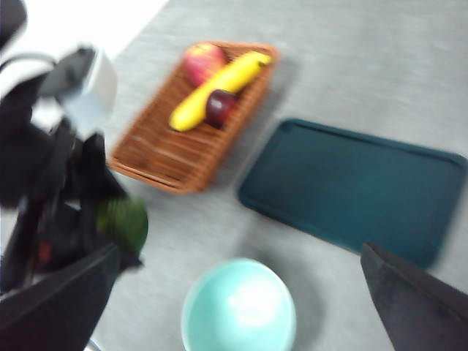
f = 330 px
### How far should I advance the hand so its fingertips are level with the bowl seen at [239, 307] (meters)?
around 0.212 m

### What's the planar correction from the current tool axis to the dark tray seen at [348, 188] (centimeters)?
14.1 cm to the right, then 10.0 cm down

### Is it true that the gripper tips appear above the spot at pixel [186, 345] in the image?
yes

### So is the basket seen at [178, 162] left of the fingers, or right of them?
left

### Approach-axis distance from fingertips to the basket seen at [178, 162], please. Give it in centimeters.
around 42.0 cm

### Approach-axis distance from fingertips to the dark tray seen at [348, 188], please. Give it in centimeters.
around 29.1 cm

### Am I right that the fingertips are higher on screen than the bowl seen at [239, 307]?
yes

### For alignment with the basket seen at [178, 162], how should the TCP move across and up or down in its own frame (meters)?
0.104 m to the left, then 0.110 m down

